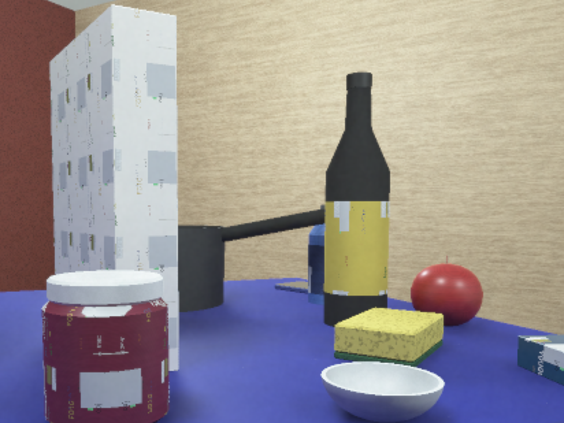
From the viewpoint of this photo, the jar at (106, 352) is 336 millimeters away.
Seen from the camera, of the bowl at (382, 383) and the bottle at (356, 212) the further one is the bottle.
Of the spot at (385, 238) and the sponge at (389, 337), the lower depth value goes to the sponge at (389, 337).
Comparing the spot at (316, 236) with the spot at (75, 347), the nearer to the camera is the spot at (75, 347).
